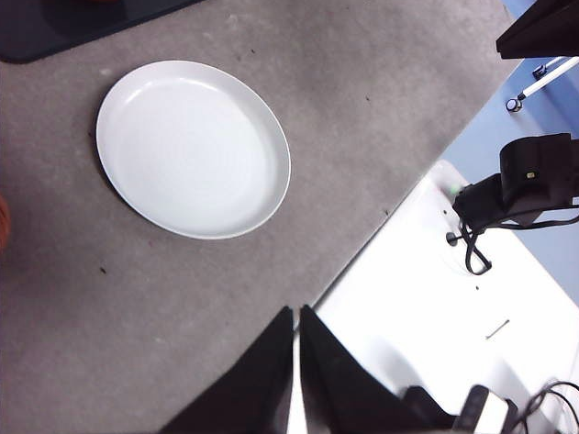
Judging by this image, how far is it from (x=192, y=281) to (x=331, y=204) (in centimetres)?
18.5

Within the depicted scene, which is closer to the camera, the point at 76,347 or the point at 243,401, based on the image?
the point at 243,401

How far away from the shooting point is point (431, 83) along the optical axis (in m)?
0.65

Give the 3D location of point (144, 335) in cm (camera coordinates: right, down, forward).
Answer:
(-11.8, 9.7, 34.3)

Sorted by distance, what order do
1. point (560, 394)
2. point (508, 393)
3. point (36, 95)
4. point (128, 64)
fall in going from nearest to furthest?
point (36, 95) → point (128, 64) → point (508, 393) → point (560, 394)

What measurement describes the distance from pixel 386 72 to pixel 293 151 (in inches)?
9.02

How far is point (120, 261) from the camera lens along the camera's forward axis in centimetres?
35.3

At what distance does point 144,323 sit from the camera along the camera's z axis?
34.6cm

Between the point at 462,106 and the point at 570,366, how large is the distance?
41.2 centimetres

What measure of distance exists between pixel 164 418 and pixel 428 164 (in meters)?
0.45

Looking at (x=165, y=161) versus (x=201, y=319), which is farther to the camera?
(x=165, y=161)

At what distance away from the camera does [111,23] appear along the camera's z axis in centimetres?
41.8

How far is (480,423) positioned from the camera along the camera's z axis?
0.30 m

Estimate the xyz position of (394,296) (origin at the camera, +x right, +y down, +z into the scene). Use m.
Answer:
(0.119, 0.091, 0.473)

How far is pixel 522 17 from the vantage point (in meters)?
0.27

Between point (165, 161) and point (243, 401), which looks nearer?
point (243, 401)

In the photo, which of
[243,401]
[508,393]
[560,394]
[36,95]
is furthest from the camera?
[560,394]

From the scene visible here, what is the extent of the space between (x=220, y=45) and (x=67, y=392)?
37.6 centimetres

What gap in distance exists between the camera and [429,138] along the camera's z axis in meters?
0.60

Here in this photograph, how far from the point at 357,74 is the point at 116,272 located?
406 mm

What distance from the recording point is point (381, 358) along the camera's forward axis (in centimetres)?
43.9

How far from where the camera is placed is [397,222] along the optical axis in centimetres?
51.4

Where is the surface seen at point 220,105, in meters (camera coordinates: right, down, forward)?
(-0.073, -0.118, 0.446)
